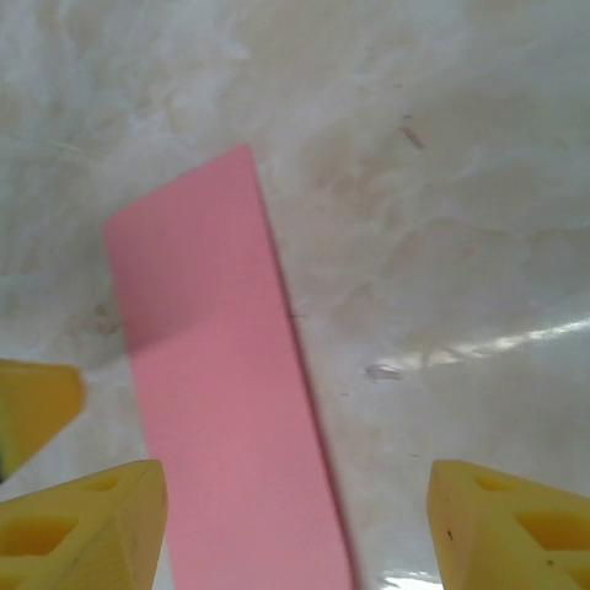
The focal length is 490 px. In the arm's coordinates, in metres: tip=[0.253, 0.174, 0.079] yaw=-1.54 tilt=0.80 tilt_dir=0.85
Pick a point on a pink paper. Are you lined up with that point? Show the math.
Pink paper: at (230, 429)
Where the gripper would land if lowered vertically: (438, 422)
Error right in the image ≈ -0.093 m
Error up in the image ≈ -0.013 m
Image right, in the arm's axes = (cos(yaw), sin(yaw)) = (cos(-1.54), sin(-1.54)) = (0.031, -1.000)
Image up, in the arm's axes = (-sin(yaw), cos(yaw)) = (1.000, 0.031)
Move = error right × image right + error up × image up = -0.093 × (0.031, -1.000) + (-0.013) × (1.000, 0.031) = (-0.016, 0.093) m
New position = tip + move = (0.253, 0.174) + (-0.016, 0.093) = (0.237, 0.267) m
Length of the move = √((-0.016)² + 0.093²) = 0.094 m
Lined up (within 0.02 m)? 0.094 ≥ 0.02, so no
